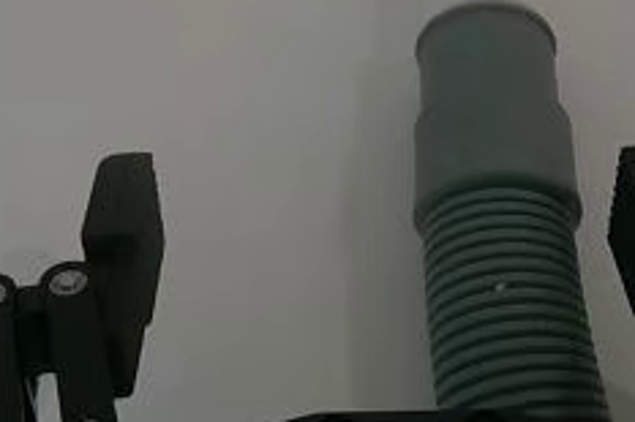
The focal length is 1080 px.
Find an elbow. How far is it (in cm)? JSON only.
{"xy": [502, 221], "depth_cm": 15.9}
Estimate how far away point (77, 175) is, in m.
0.186
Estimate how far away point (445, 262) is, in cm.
15.9
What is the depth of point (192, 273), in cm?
17.5
